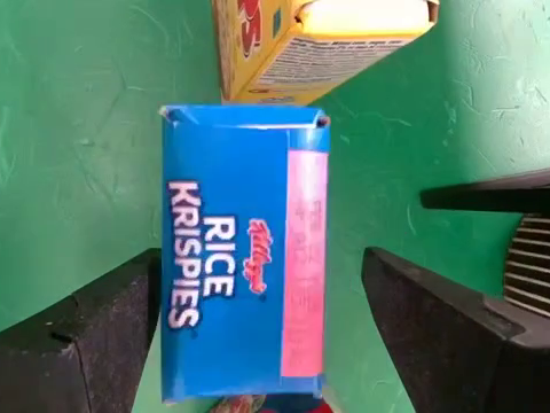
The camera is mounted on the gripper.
Q1. depth from camera for the blue box @ column 242, row 248
[inches] Roughly is fine. Don't use digits.
A1. four inches

Q2. In terms of distance from the camera, by what margin does the surface at column 478, row 264 exceed the yellow box @ column 314, row 41? [inches] Roughly is fine. Don't use digits.
A2. six inches

Q3. Which has more distance from the camera: the surface at column 83, row 235 or the surface at column 262, row 275?
A3. the surface at column 83, row 235

Q4. Which lies at the greater depth: the surface at column 339, row 114 or the surface at column 236, row 110?
A4. the surface at column 339, row 114

Q5. Identify the one closer to the camera: the surface at column 449, row 62 or the surface at column 206, row 269.
A5. the surface at column 206, row 269

Q6. What's the as-the-crow-flies distance from the blue box @ column 242, row 248 to the surface at column 449, row 62? [inches] Roughly is fine. Don't use digits.
A6. nine inches

Q7. I'd like to know the distance between the surface at column 236, row 110 and the yellow box @ column 314, row 41. [inches] Roughly is fine. Don't use digits.
A7. one inch

